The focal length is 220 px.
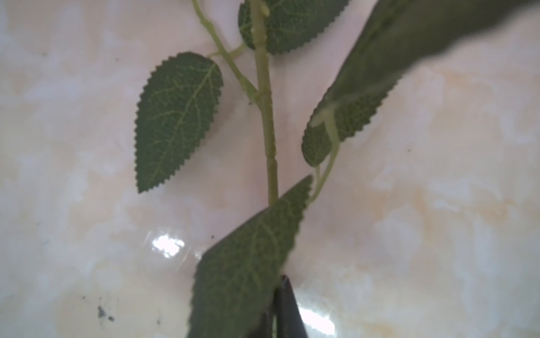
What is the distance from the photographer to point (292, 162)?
3.55 inches

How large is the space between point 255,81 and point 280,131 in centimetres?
2.1

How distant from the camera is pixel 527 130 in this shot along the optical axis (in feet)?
0.296

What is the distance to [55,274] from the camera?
0.313 ft

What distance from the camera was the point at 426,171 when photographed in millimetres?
92

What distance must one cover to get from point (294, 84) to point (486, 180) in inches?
3.66

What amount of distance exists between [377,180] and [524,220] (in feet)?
0.235

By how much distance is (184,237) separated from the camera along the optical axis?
94 mm

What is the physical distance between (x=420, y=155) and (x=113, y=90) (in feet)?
0.419

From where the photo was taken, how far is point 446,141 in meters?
0.090

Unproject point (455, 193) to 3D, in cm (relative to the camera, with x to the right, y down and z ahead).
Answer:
(8.2, 1.0, 9.4)

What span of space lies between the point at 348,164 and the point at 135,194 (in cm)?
9.0

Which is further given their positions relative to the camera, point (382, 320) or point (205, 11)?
point (382, 320)

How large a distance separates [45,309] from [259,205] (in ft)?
0.344

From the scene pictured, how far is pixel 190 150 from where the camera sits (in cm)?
8.2

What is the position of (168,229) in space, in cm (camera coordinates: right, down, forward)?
(-4.3, 2.4, 9.3)

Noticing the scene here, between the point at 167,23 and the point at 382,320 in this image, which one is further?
the point at 382,320

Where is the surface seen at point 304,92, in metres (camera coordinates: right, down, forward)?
(0.014, -0.028, 0.086)

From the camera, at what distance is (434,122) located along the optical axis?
8.9 centimetres

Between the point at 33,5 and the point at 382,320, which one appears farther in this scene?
the point at 382,320

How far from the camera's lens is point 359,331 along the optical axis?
4.08 inches
